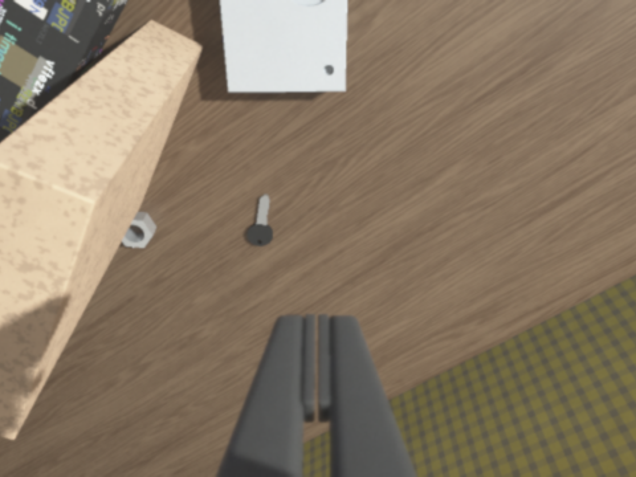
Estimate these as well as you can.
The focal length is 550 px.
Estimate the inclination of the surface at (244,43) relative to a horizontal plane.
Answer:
approximately 0°
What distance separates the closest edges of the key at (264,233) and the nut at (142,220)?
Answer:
approximately 74 mm
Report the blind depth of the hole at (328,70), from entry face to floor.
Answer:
approximately 5 mm
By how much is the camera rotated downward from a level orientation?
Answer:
approximately 58°
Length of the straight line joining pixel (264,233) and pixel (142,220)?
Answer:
approximately 97 mm
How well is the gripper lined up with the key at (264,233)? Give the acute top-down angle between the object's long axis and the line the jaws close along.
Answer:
approximately 89°
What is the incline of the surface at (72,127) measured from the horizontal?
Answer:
approximately 90°
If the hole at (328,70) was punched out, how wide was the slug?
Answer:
approximately 7 mm
